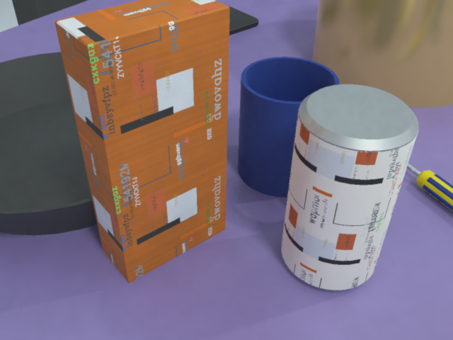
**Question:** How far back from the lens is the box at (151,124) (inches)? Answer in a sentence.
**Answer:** In this image, the depth of the box at (151,124) is roughly 10.5 in.

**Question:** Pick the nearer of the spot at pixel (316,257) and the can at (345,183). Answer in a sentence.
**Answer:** Of the can at (345,183) and the spot at pixel (316,257), the one nearer the lens is the can at (345,183).

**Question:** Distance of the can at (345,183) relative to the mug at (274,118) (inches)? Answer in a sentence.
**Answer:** As the crow flies, the mug at (274,118) to the can at (345,183) is 4.1 in.

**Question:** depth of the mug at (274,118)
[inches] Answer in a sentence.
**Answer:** By my estimate, the mug at (274,118) is 13.8 in from the camera.

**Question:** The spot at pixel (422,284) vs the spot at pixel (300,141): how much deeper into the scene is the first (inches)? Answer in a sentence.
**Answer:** The extra depth of the spot at pixel (422,284) over the spot at pixel (300,141) is 2.2 in.

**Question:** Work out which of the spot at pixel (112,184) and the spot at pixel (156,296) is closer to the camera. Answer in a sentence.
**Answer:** Comparing the spot at pixel (112,184) and the spot at pixel (156,296), the smaller distance from the camera belongs to the spot at pixel (112,184).

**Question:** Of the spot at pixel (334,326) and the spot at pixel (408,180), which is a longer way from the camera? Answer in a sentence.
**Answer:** Of the spot at pixel (334,326) and the spot at pixel (408,180), the more remote from the camera is the spot at pixel (408,180).

